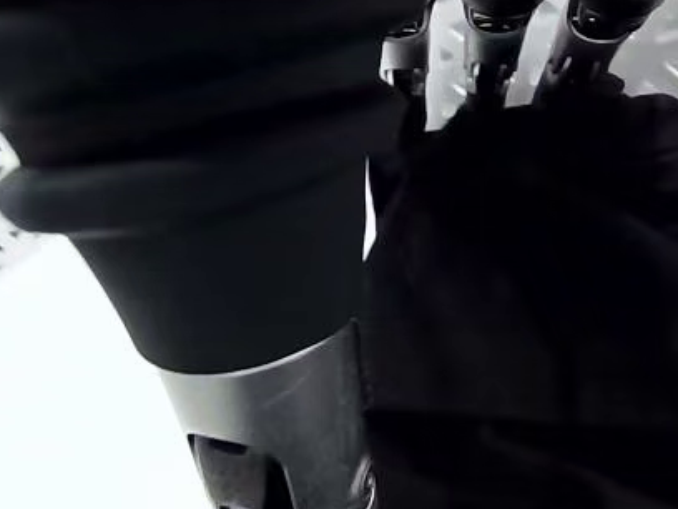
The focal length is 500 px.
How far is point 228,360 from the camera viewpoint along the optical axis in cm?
6.4

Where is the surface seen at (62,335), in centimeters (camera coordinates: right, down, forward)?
(-11.9, 3.5, 23.5)

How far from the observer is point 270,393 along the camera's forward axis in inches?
2.60

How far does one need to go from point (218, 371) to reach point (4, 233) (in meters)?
0.21

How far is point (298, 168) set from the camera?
0.179ft

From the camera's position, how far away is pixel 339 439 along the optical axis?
0.07m

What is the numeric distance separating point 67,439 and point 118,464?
0.02m

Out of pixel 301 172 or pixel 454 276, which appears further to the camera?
pixel 454 276

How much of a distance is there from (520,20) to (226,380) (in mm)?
106

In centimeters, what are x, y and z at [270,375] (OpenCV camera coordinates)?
(-0.8, 1.5, 6.5)

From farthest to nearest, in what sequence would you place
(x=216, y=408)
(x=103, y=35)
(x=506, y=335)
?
1. (x=506, y=335)
2. (x=216, y=408)
3. (x=103, y=35)

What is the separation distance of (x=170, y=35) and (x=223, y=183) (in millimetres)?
14

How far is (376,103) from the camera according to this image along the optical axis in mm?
59

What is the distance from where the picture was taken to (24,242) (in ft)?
0.78

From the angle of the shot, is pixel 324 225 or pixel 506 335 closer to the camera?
pixel 324 225

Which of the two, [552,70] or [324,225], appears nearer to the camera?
[324,225]

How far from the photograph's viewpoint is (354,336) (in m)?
0.07

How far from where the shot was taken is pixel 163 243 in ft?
0.18

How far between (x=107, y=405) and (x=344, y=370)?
18.1 centimetres

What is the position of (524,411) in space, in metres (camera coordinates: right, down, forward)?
(0.047, 0.040, 0.124)

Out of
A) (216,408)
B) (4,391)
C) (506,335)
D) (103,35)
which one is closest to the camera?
(103,35)

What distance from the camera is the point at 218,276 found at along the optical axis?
0.191ft
